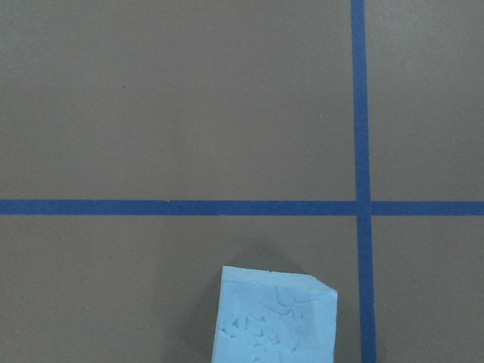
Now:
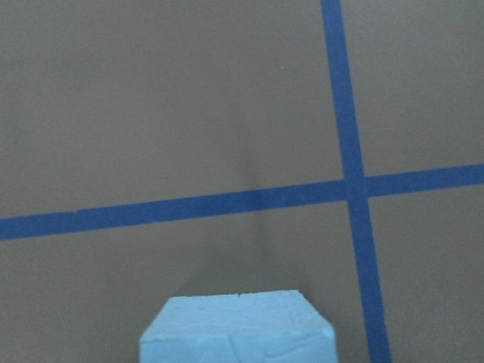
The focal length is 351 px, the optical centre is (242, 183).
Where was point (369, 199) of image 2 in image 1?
[372, 216]
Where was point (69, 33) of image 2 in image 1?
[176, 77]
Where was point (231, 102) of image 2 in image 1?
[283, 138]
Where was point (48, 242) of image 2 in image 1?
[147, 220]
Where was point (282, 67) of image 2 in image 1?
[321, 117]
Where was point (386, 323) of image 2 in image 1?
[374, 305]
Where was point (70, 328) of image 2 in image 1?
[156, 280]
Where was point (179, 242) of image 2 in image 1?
[236, 230]
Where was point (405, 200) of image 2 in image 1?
[398, 220]
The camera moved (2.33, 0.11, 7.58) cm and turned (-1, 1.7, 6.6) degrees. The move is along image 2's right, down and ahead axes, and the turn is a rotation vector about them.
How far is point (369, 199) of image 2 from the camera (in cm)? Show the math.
In image 1: (372, 216)
Lens distortion: small
Corrected for the turn = (372, 216) rotated by (1, -1.7, -6.6) degrees = (363, 195)
Disparity in x = 363 - 369 = -6 px, too small to triangulate
Estimated depth ~ 17.6 cm
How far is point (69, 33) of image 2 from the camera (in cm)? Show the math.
In image 1: (176, 77)
Lens distortion: small
Corrected for the turn = (176, 77) rotated by (1, -1.7, -6.6) degrees = (153, 79)
Disparity in x = 153 - 69 = 84 px
Pixels from centre = 153 - 242 = -89 px
Depth = (focal length * move right - pixels from centre * move ahead) / disparity = (351 * 2.33 - (-89) * 7.58) / 84 = (817.83 - (-674.62)) / 84 = 1492.45 / 84 = 17.8 cm
